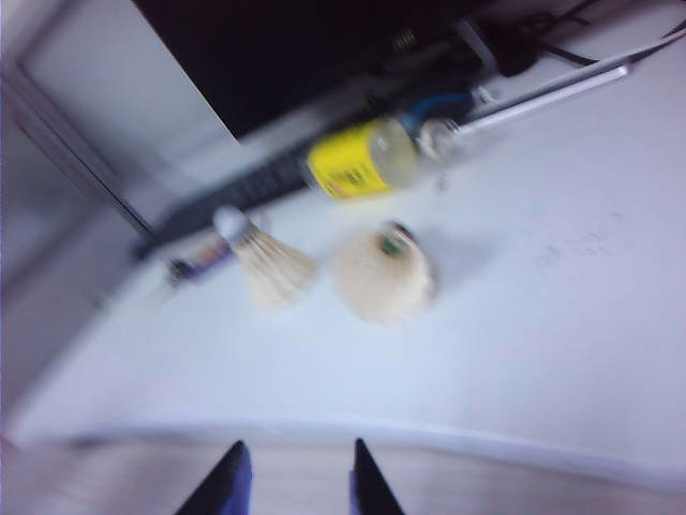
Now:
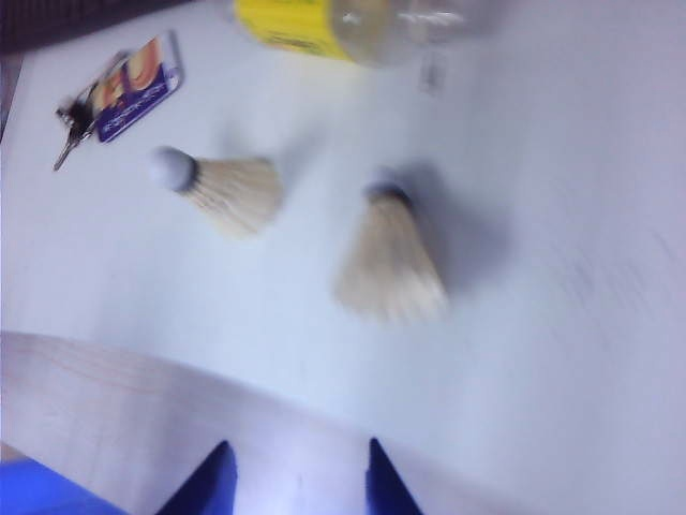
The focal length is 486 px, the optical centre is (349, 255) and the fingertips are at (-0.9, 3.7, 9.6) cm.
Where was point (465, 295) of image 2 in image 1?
[454, 290]
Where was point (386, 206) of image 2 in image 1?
[392, 233]
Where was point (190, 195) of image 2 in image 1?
[244, 249]
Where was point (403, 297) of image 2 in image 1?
[401, 296]
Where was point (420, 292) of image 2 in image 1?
[415, 289]
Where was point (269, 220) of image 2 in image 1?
[301, 290]
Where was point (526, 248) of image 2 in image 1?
[505, 248]
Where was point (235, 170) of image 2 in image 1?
[280, 245]
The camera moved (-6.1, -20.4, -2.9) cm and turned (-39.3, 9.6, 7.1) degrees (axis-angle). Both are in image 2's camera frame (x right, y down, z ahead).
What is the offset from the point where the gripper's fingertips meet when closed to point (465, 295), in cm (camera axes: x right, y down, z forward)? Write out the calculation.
Same point in image 1: (454, 290)
Lens distortion: small
With the camera's turn undone = (454, 290) rotated by (39.3, -9.6, -7.1) degrees = (362, -96)
Parallax in y = -96 - 295 = -391 px
Pixels from centre = -96 - 255 = -351 px
Depth = (focal length · move down - pixels from centre · move ahead) / parallax = (486 · (-20.4) - (-351) · (-2.9)) / (-391) = (-9914.4 - 1017.9) / (-391) = -10932.3 / (-391) = 28.0 cm
Right of the camera = (x - centre x) · depth / focal length = (465 - 349) · 28.0 / 486 = 6.7 cm
Down from the camera = (y - centre y) · depth / focal length = (295 - 255) · 28.0 / 486 = 2.3 cm
Offset = (right, down, depth) - fingertips = (6.7, 2.3, 28.0) - (-0.9, 3.7, 9.6) = (7.6, -1.4, 18.4) cm
Would closing now pinch that exact spot? no
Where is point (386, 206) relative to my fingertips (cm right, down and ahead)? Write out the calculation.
Same point in image 1: (392, 233)
Lens distortion: small
With the camera's turn undone = (392, 233) rotated by (39.3, -9.6, -7.1) degrees = (277, -183)
Parallax in y = -183 - 206 = -389 px
Pixels from centre = -183 - 255 = -438 px
Depth = (focal length · move down - pixels from centre · move ahead) / parallax = (486 · (-20.4) - (-438) · (-2.9)) / (-389) = (-9914.4 - 1270.2) / (-389) = -11184.6 / (-389) = 28.8 cm
Right of the camera = (x - centre x) · depth / focal length = (386 - 349) · 28.8 / 486 = 2.2 cm
Down from the camera = (y - centre y) · depth / focal length = (206 - 255) · 28.8 / 486 = -2.9 cm
Offset = (right, down, depth) - fingertips = (2.2, -2.9, 28.8) - (-0.9, 3.7, 9.6) = (3.1, -6.6, 19.2) cm
Would closing now pinch that exact spot? no
